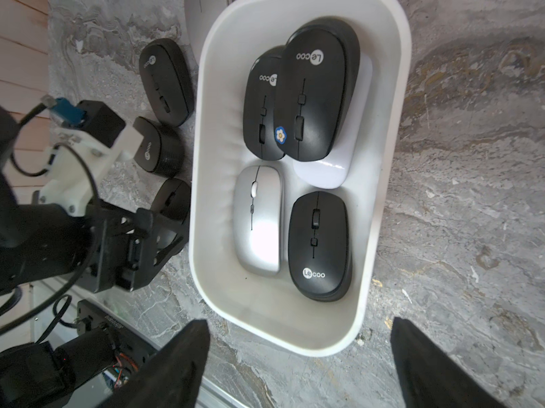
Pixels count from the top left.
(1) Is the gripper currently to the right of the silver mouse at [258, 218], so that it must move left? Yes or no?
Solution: yes
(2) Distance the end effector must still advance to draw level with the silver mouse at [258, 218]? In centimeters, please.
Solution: 13.2 cm
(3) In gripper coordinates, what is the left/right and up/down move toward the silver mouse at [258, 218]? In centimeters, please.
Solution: 4.5 cm left, then 2.8 cm down
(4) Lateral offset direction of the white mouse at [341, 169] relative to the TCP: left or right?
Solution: right
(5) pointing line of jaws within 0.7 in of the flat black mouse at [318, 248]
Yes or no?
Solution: no
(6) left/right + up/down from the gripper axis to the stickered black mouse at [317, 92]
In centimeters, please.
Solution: 0.9 cm right, then 8.0 cm up
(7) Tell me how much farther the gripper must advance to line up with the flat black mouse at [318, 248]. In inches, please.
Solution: 3.9 in
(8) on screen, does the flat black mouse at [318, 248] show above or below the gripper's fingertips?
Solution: above
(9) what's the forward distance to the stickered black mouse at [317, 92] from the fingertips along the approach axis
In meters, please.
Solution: 0.117 m
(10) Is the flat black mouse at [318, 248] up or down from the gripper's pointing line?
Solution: down
